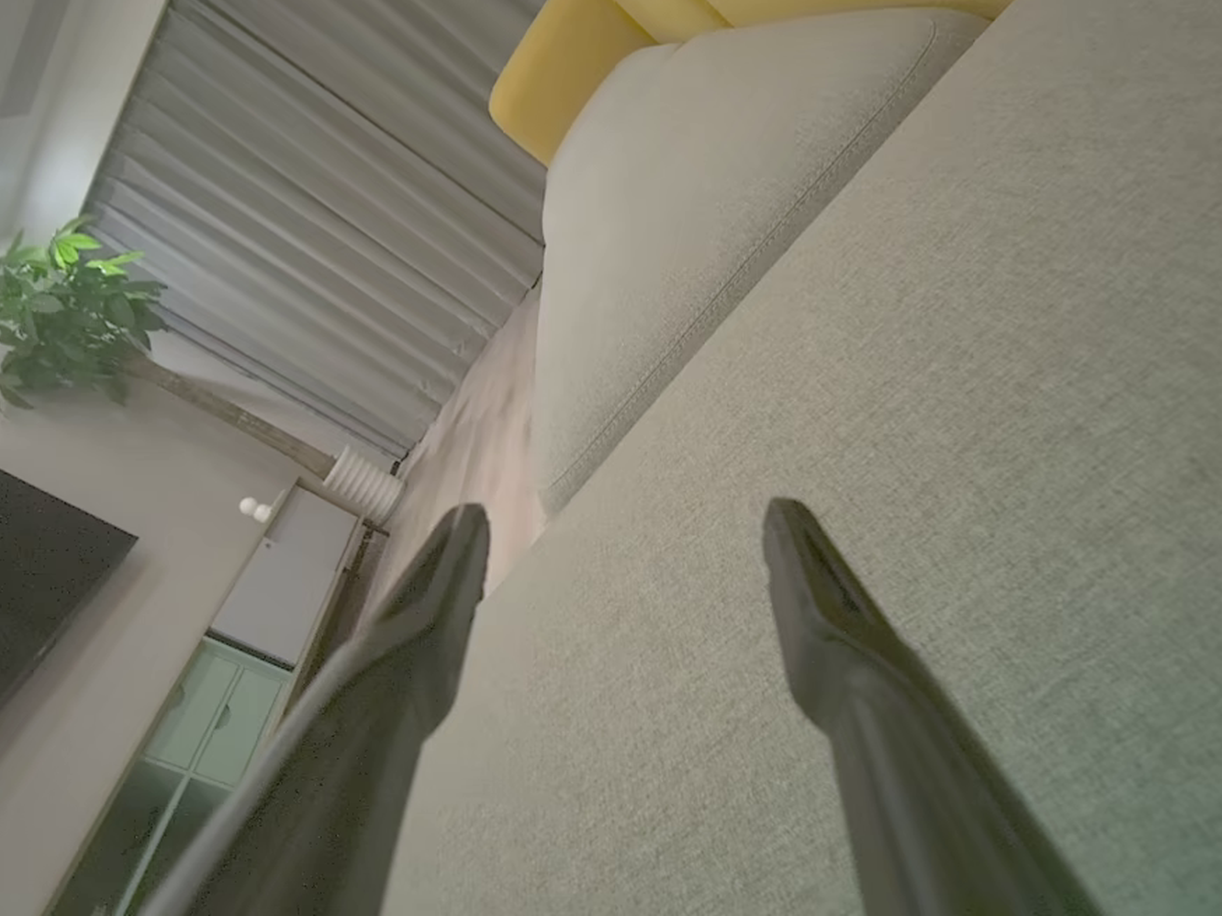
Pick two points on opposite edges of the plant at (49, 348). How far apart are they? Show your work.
Actual size ~ 81.5 cm
Endpoints: (16, 407), (107, 247)
Size in pixels = sqrt((107 - 16)**2 + (407 - 247)**2) = 184 px
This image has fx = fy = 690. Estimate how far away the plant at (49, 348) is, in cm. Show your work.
Distance from the camera = focal length * actual size / size in pixels = 690 * 81.5 / 184 = 305.6 cm
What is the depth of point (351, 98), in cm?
329.9
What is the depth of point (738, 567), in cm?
25.3
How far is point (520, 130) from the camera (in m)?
2.634
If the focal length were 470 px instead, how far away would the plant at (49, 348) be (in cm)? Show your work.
Distance from the camera = focal length * actual size / size in pixels = 470 * 81.5 / 184 = 208.2 cm
